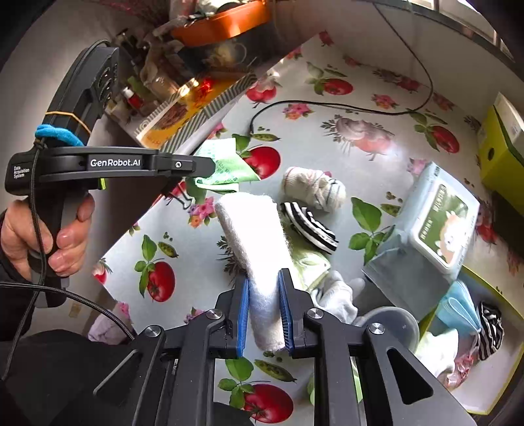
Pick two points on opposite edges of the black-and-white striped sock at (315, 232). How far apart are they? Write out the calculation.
Real span ≈ 7.8 cm
Edges: (284, 202), (334, 251)
Span in pixels = √((334 - 284)² + (251 - 202)²) = 70 px
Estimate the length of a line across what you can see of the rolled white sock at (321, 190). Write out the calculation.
Real span ≈ 8.1 cm
Edges: (282, 179), (346, 198)
Span in pixels = √((346 - 282)² + (198 - 179)²) = 67 px
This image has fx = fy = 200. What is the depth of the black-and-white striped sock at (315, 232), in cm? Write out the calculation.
Depth = focal length · real span / span in pixels = 200 · 7.8 / 70 = 22.3 cm
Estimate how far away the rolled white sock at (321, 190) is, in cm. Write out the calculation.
Depth = focal length · real span / span in pixels = 200 · 8.1 / 67 = 24.2 cm
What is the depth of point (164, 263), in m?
0.302
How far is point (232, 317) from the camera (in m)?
0.078
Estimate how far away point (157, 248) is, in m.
0.318
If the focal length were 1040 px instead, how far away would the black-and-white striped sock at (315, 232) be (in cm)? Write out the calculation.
Depth = focal length · real span / span in pixels = 1040 · 7.8 / 70 = 115.9 cm
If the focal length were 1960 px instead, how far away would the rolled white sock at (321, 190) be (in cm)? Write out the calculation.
Depth = focal length · real span / span in pixels = 1960 · 8.1 / 67 = 237.0 cm
